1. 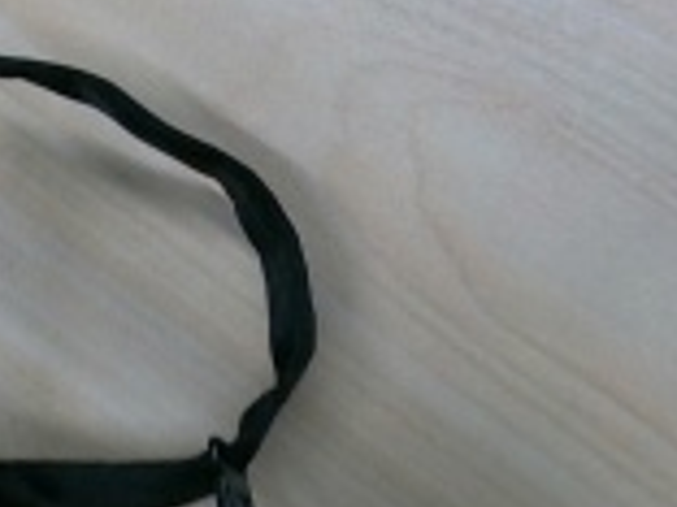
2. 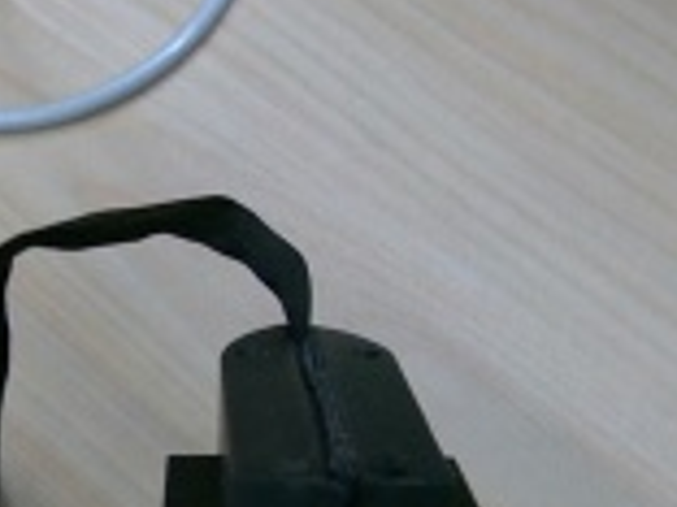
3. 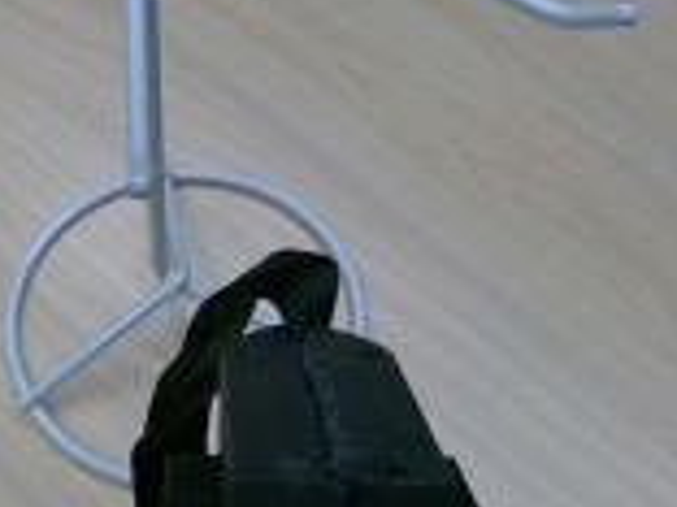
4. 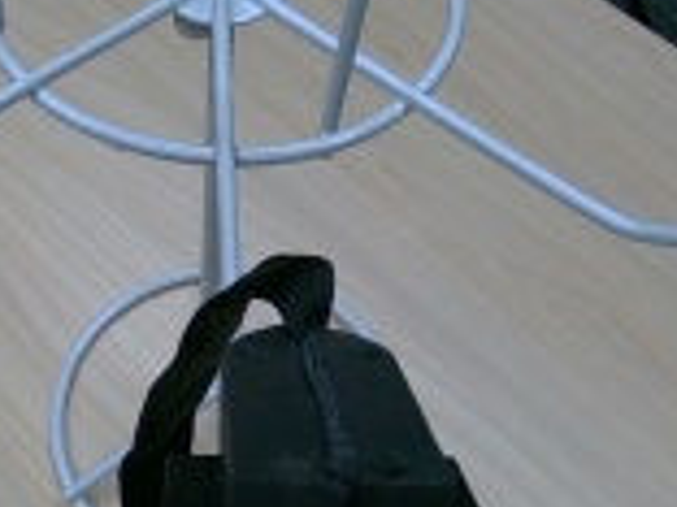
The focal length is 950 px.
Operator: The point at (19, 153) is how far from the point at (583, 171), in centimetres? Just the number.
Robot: 25.9
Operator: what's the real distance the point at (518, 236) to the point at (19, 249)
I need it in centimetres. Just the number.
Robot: 21.8
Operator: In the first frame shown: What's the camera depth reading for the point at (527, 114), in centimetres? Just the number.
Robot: 15.8
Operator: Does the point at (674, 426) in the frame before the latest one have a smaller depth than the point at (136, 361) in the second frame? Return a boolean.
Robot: False
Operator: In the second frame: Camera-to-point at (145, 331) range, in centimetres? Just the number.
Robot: 22.1
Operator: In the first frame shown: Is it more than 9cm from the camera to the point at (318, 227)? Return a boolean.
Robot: True
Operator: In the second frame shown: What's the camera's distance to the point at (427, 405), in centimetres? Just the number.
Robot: 22.4
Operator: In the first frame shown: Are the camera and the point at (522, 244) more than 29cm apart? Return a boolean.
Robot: False
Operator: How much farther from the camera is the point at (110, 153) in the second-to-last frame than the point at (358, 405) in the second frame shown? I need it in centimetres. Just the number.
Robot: 29.6
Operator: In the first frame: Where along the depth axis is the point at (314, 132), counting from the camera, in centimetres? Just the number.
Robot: 15.9
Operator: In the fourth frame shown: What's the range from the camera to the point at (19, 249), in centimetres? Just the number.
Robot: 39.3
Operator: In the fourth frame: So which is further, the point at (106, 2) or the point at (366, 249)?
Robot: point at (106, 2)
